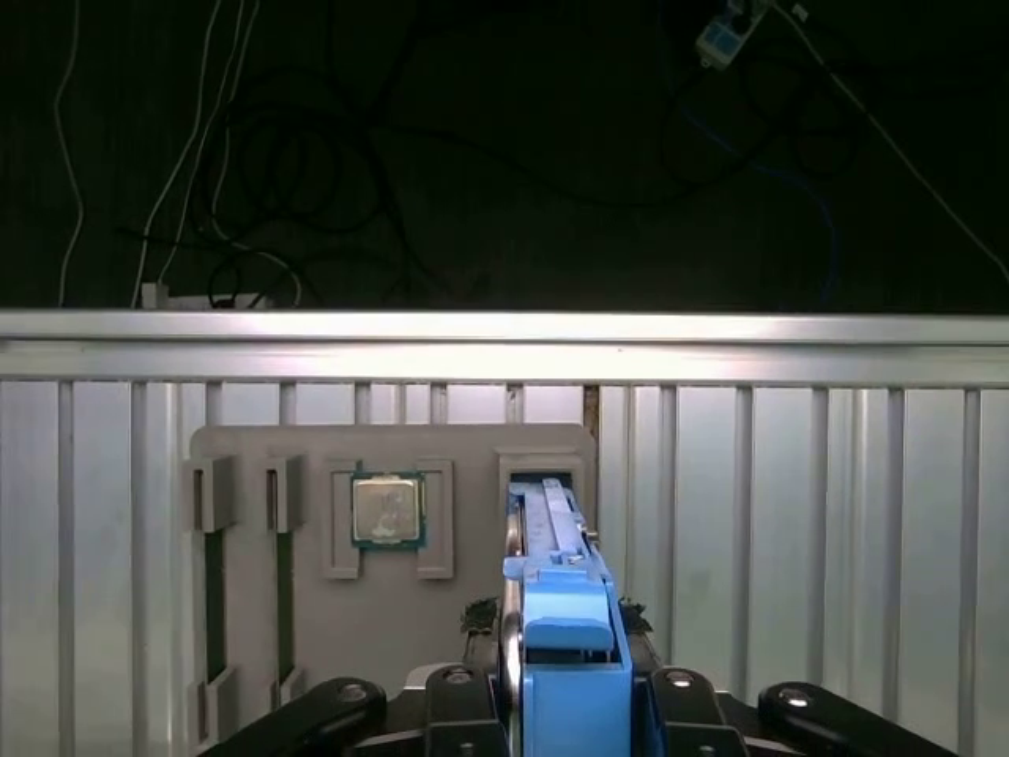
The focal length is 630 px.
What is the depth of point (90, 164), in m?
1.191
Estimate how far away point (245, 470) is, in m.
0.315
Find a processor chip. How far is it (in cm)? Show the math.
Location: (387, 503)
Opposite edges: (387, 473), (387, 546)
Size in pixels = 546 - 473 = 73 px
Physical size ≈ 3.6 cm
Depth = focal length × physical size / size in pixels = 630 × 3.6 / 73 = 31.1 cm
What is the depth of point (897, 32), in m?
1.127
